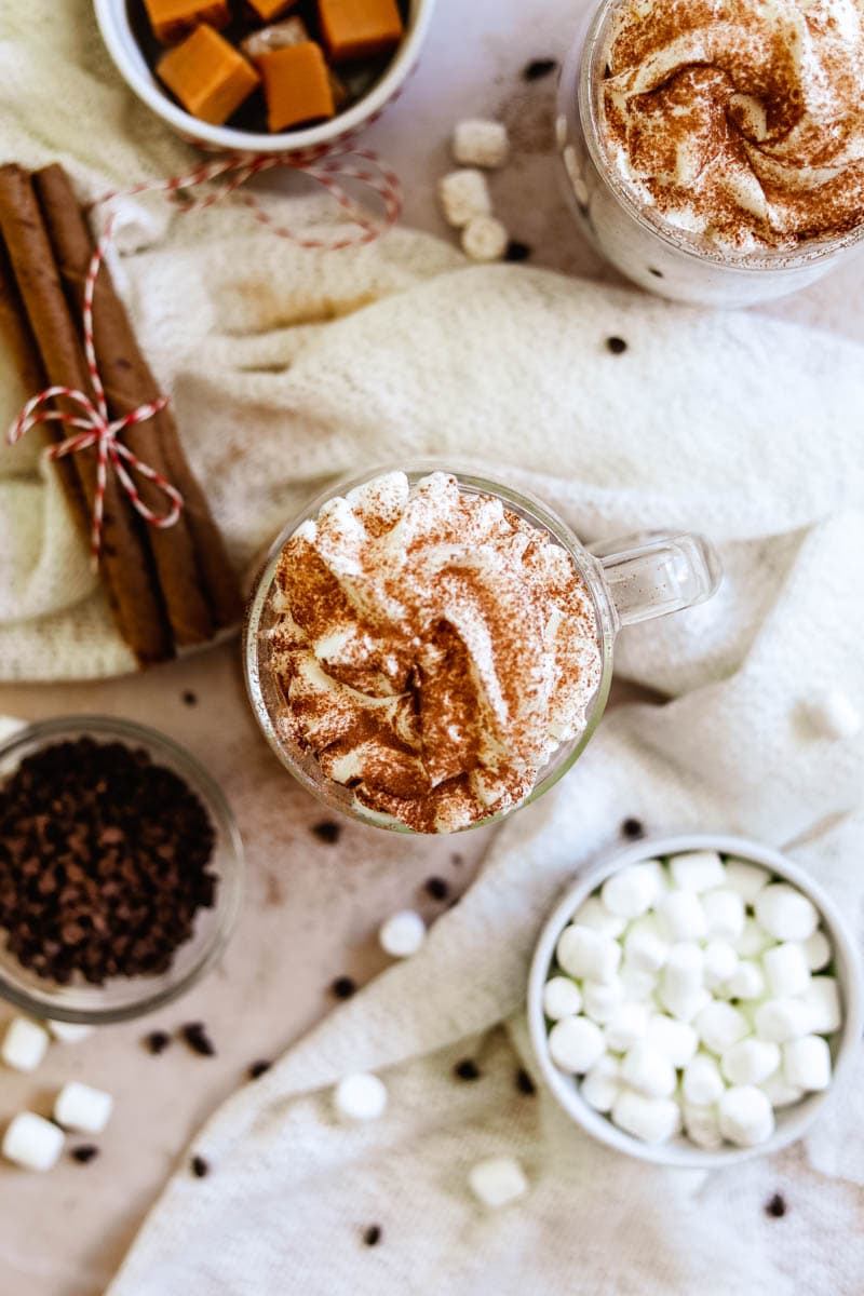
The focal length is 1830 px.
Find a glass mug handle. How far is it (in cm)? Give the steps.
Position in the image: (658, 572)
Edge pixels: (604, 577), (721, 569)
Size in pixels = sqrt((721 - 604)**2 + (577 - 569)**2) = 117 px
True size ~ 3.1 cm
Depth = focal length * true size / size in pixels = 1830 * 3.1 / 117 = 48.5 cm
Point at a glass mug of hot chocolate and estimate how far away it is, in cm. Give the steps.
Position in the image: (446, 643)
Edge pixels: (252, 701), (718, 562)
Size in pixels = sqrt((718 - 252)**2 + (701 - 562)**2) = 486 px
True size ~ 11.7 cm
Depth = focal length * true size / size in pixels = 1830 * 11.7 / 486 = 44.1 cm
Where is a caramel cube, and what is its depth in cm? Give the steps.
Position in the image: (207, 76)
Edge pixels: (175, 46), (240, 104)
Size in pixels = sqrt((240 - 175)**2 + (104 - 46)**2) = 87 px
True size ~ 2.4 cm
Depth = focal length * true size / size in pixels = 1830 * 2.4 / 87 = 50.5 cm
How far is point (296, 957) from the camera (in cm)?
57.4
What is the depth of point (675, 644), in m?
0.544
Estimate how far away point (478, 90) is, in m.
0.551
